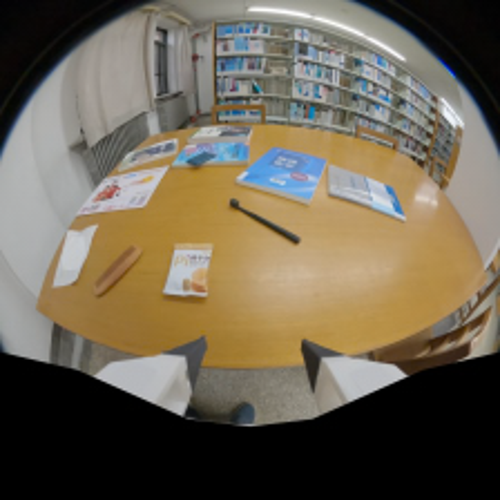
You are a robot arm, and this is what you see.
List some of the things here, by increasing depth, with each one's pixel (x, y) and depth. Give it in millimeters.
1. snack packet: [188, 271]; 304 mm
2. brown wooden comb: [130, 255]; 330 mm
3. blue book: [342, 184]; 493 mm
4. blue book: [280, 170]; 511 mm
5. blue book: [222, 152]; 587 mm
6. wooden chair: [217, 110]; 1076 mm
7. radiator: [99, 159]; 1132 mm
8. radiator: [170, 112]; 2302 mm

